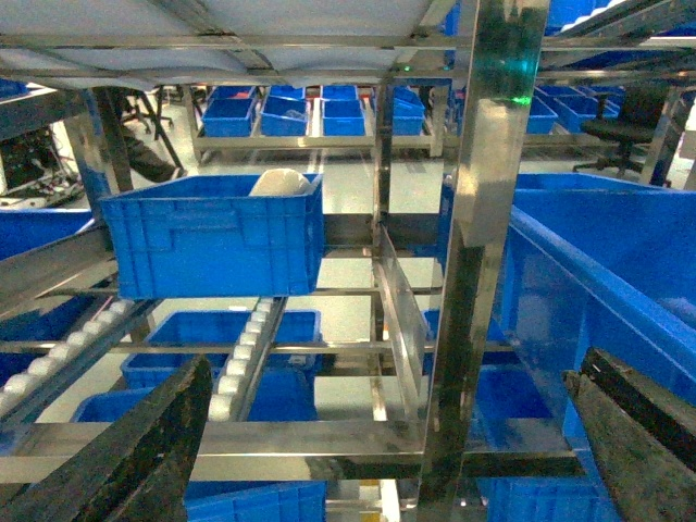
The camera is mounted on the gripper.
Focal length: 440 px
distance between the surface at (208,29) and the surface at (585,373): 18.0 in.
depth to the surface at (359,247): 42.7 in.
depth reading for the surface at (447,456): 15.4 in.
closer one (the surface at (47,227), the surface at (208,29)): The surface at (208,29).
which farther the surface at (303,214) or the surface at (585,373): The surface at (303,214).
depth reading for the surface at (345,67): 26.8 in.
